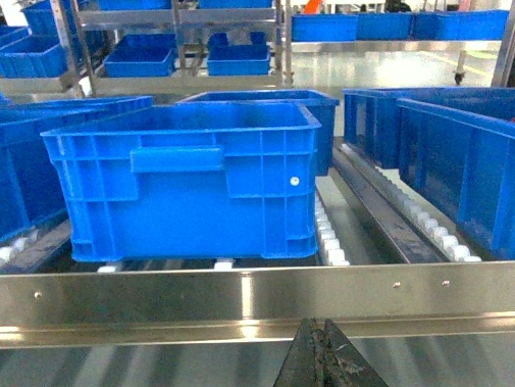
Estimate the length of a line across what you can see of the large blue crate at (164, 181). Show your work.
Physical size ≈ 29.7 cm
Endpoints: (61, 183), (314, 179)
Size in pixels = √((314 − 61)² + (183 − 179)²) = 253 px
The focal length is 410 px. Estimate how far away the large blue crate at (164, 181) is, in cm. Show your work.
Depth = focal length × physical size ÷ size in pixels = 410 × 29.7 ÷ 253 = 48.1 cm
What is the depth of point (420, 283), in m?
0.464
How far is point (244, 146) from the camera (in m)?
0.450
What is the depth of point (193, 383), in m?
0.779
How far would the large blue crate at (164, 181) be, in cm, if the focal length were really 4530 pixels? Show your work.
Depth = focal length × physical size ÷ size in pixels = 4530 × 29.7 ÷ 253 = 531.8 cm
